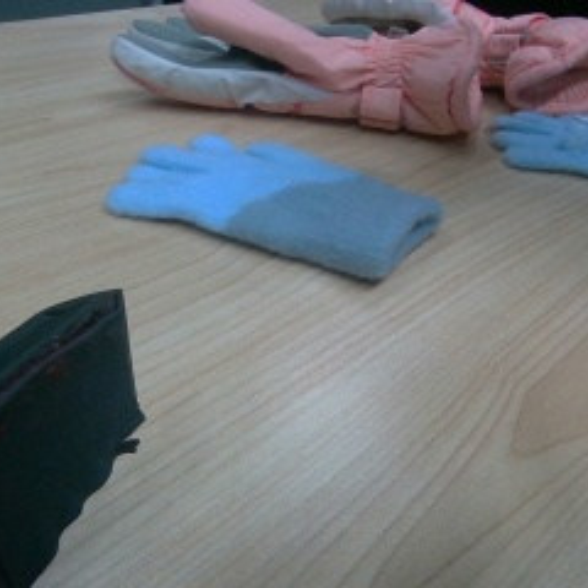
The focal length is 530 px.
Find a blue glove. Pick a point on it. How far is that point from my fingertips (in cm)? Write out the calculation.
Where the fingertips would meet: pixel (388, 329), depth ≈ 11.4 cm
Blue glove: pixel (268, 197), depth ≈ 21.7 cm
Forward = object depth - fingertip depth = 21.7 - 11.4 = 10.3 cm
Right of the fingertips ≈ -4.0 cm
Down from the fingertips ≈ -4.7 cm
Straight-line distance = sqrt(forward^2 + right^2 + down^2) = sqrt(10.3^2 + (-4.0)^2 + (-4.7)^2) = 12.0 cm
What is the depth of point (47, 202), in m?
0.222
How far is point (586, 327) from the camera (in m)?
0.190
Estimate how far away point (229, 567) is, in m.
0.118
